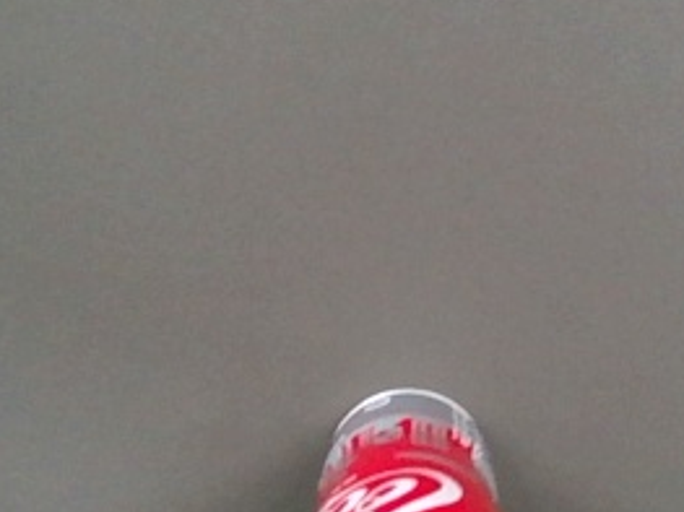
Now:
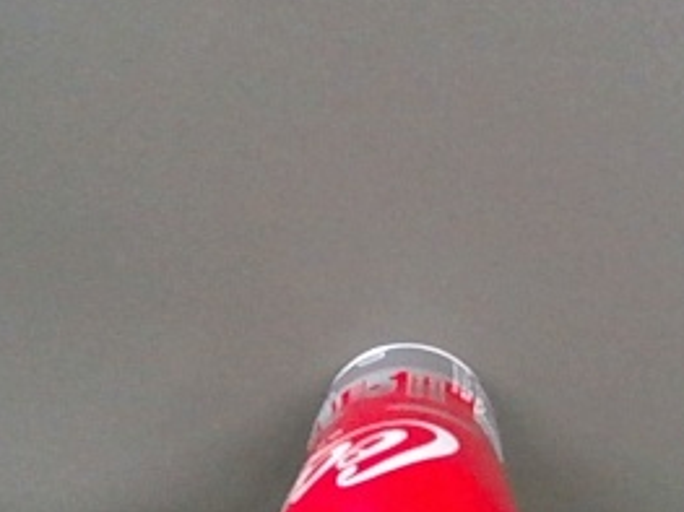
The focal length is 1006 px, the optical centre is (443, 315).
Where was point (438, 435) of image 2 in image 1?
[443, 483]
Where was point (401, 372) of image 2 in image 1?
[406, 419]
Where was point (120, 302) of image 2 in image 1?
[140, 346]
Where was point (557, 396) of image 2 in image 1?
[548, 437]
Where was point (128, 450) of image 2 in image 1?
[145, 485]
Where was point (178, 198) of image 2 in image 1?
[196, 250]
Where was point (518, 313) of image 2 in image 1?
[513, 360]
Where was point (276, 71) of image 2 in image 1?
[291, 134]
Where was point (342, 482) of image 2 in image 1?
out of view
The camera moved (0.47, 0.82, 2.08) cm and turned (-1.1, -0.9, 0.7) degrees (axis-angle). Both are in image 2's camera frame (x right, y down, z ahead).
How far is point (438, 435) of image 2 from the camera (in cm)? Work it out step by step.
Same point in image 1: (443, 483)
Lens distortion: small
Corrected for the turn = (443, 483) rotated by (1.1, 0.9, -0.7) degrees = (461, 463)
Disparity in y = 463 - 435 = 28 px
Pixels from centre = 463 - 315 = 148 px
Depth = (focal length · move down - pixels from centre · move ahead) / disparity = (1006 · 0.82 - 148 · 2.08) / 28 = (824.92 - 307.84) / 28 = 517.08 / 28 = 18.5 cm
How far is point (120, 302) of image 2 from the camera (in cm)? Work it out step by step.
Same point in image 1: (140, 346)
Lens distortion: small
Corrected for the turn = (140, 346) rotated by (1.1, 0.9, -0.7) degrees = (158, 330)
Disparity in x = 158 - 120 = 38 px
Pixels from centre = 158 - 443 = -285 px
Depth = (focal length · move right - pixels from centre · move ahead) / disparity = (1006 · 0.47 - (-285) · 2.08) / 38 = (472.82 - (-592.8)) / 38 = 1065.62 / 38 = 28.0 cm
